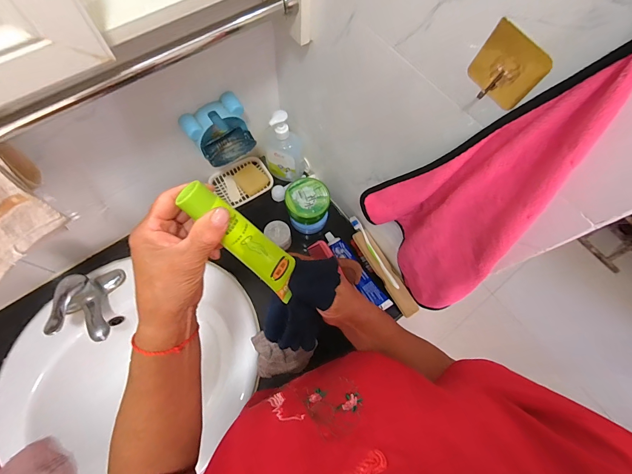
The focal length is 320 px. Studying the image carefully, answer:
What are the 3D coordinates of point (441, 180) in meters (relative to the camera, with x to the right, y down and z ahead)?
(0.146, -0.067, 0.373)

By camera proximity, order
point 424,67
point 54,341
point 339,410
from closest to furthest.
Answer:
point 339,410 → point 424,67 → point 54,341

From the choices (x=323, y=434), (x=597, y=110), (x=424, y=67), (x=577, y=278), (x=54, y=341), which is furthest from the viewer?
(x=577, y=278)

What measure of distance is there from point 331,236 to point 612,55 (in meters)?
0.552

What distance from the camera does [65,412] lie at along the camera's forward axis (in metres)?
0.629

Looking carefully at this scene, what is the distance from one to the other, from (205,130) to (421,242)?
1.392ft

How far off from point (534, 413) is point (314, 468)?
0.601 feet

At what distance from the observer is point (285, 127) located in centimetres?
65.8

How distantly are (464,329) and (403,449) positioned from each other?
5.490ft

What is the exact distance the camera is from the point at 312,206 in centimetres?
65.7

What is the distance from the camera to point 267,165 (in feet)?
2.554

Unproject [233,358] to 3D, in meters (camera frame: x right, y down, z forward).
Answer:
(-0.169, 0.248, 0.652)

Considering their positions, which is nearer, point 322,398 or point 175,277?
point 175,277

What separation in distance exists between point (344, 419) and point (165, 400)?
0.167m

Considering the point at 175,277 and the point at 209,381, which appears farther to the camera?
the point at 209,381

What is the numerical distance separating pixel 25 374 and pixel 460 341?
1.756 meters

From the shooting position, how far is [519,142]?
280mm

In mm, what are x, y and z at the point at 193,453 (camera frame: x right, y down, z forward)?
(-133, 236, 347)

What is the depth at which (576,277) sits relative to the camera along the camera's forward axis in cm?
162.8

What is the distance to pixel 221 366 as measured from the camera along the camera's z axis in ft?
2.123

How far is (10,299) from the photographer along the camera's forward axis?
0.662 m

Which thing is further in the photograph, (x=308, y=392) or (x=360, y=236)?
(x=360, y=236)

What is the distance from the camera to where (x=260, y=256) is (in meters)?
0.304
